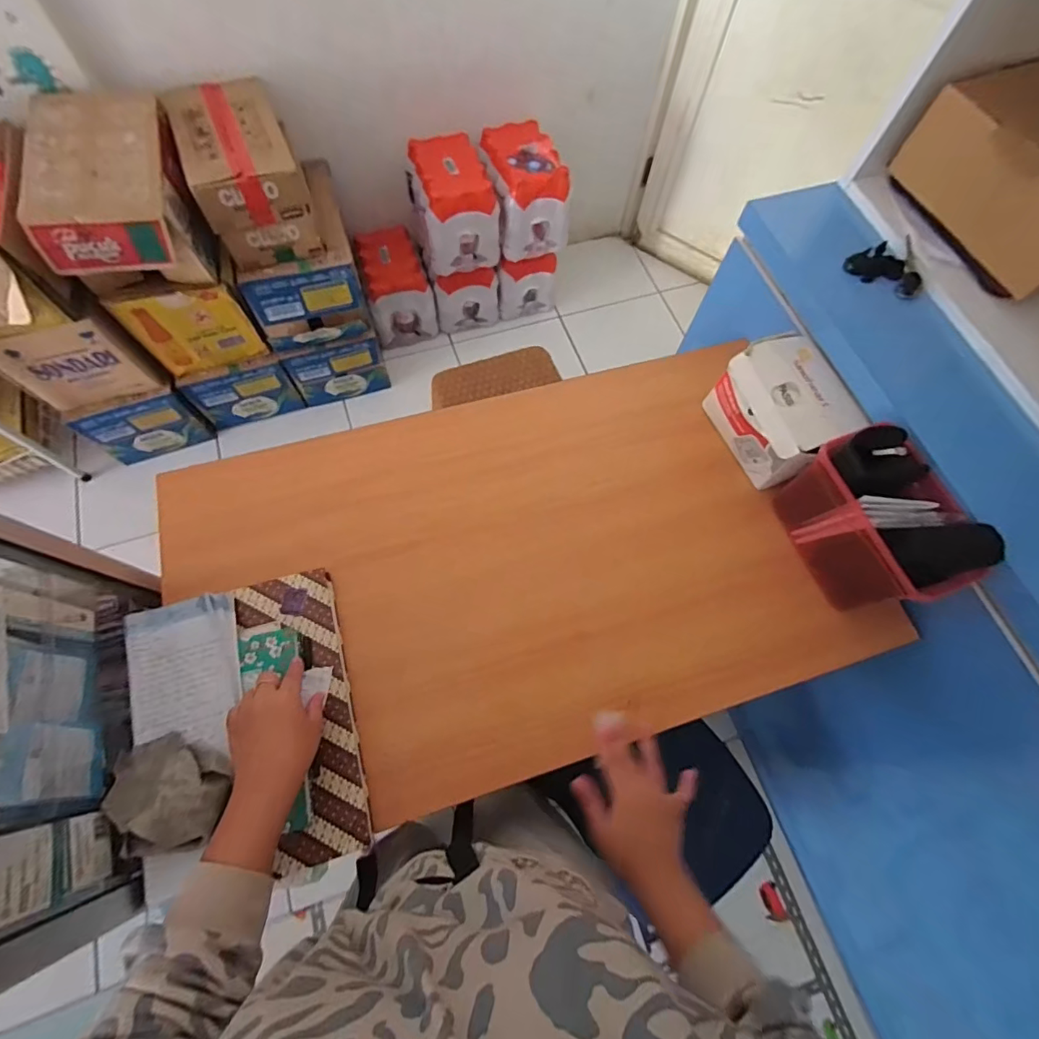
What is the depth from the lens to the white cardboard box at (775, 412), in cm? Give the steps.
Edge pixels: (739, 352), (811, 459)
True span parallel to the image plane ≈ 17.5 cm
Span in the image = √((811 − 739)² + (459 − 352)²) = 129 px
Focal length ≈ 490 px
Distance from the camera = focal length × true span ÷ span in the image = 490 × 17.5 ÷ 129 = 66.5 cm
